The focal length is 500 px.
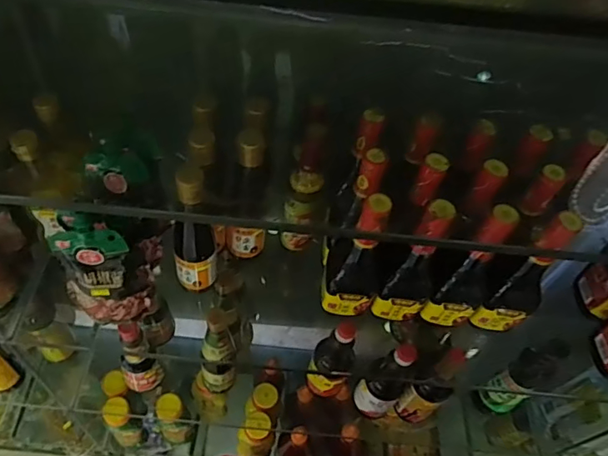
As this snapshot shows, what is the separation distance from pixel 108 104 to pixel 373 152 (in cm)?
42.0

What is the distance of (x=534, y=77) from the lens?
2.294 feet

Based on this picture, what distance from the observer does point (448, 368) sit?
83.1 cm

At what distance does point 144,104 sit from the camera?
0.77 m

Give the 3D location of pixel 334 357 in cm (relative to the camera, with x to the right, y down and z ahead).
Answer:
(5.1, 22.0, 85.6)

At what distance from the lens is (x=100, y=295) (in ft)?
1.98

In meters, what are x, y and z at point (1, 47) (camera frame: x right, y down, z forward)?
(-0.348, -0.208, 0.554)

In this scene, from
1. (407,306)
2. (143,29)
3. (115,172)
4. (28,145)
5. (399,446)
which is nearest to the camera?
(28,145)

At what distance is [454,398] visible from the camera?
133.3cm

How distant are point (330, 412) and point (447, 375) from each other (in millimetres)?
402

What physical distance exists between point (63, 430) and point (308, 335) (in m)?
0.69

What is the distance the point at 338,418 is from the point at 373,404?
279 millimetres

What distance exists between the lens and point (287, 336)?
1402 mm

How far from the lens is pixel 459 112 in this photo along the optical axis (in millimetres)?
721

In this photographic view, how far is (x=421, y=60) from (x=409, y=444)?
1.12 metres

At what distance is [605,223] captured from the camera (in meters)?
0.87

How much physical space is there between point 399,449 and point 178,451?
1.976 feet

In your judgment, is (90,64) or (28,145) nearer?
(28,145)

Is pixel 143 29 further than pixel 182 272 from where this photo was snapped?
Yes

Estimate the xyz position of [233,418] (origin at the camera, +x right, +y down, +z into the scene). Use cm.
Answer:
(-18.1, 48.7, 126.4)

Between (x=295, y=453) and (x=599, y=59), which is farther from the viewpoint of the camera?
(x=295, y=453)

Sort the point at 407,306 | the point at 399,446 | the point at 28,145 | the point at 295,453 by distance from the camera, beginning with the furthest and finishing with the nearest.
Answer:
the point at 399,446, the point at 295,453, the point at 407,306, the point at 28,145

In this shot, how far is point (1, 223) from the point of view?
0.65 metres
